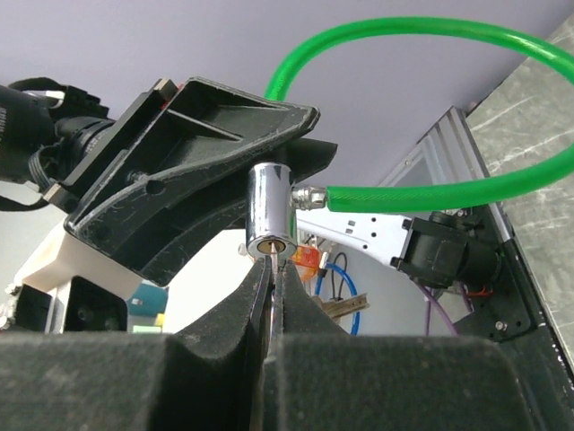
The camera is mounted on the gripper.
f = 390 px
<question>How much extra distance from the camera does the point at x=4, y=263 have compared with the point at x=57, y=257 (cm)?</question>
<answer>265.8cm</answer>
<question>depth from camera for the point at x=285, y=178
Use cm.</question>
<answer>17.2cm</answer>
<question>How far off is the point at x=331, y=191 from whoever took this picture (cm)?</question>
<answer>16.9cm</answer>
<question>I need the actual distance from the point at x=91, y=217 to the point at x=484, y=67, not the on-screen one. Use cm.</question>
<answer>63.3cm</answer>
